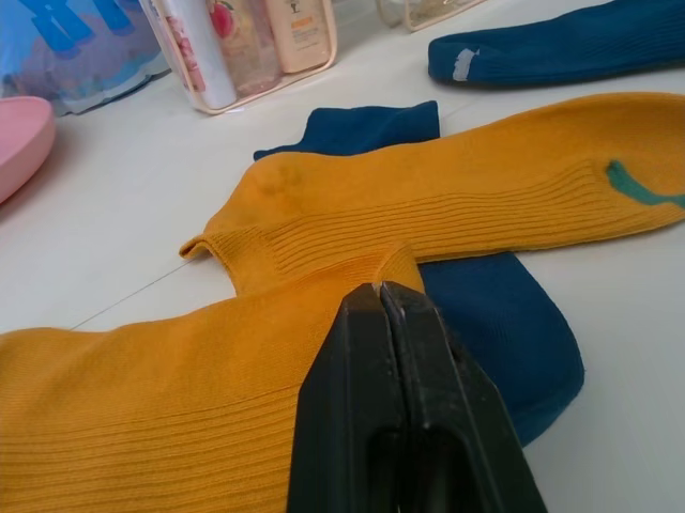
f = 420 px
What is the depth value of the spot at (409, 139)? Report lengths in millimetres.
About 211 mm.
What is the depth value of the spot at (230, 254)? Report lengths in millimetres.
About 176 mm.
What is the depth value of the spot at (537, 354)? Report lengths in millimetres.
About 117 mm.
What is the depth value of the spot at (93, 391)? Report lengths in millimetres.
About 136 mm.
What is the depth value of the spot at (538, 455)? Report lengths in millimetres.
About 111 mm.
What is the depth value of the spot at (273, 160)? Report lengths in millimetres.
About 205 mm.
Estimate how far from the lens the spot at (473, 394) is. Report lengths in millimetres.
About 60 mm.
